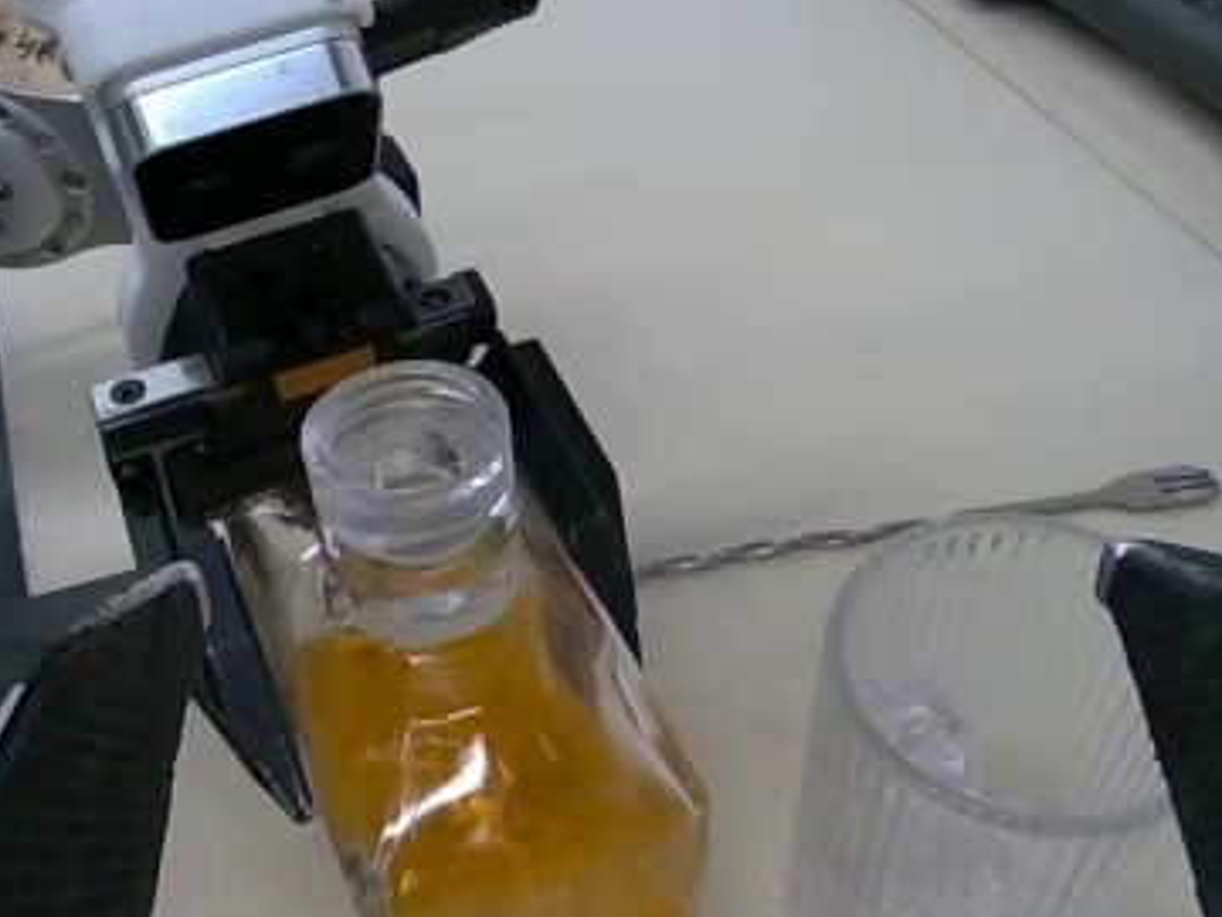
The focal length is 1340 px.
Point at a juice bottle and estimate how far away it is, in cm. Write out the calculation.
Position in the image: (510, 803)
Edges: (324, 811), (645, 698)
Span in the image = sqrt((645 - 324)^2 + (811 - 698)^2) = 340 px
Physical span ≈ 5.0 cm
Depth = focal length * physical span / span in the image = 1340 * 5.0 / 340 = 19.7 cm
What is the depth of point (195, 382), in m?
0.235
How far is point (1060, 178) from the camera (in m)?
0.482
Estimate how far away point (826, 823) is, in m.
0.246
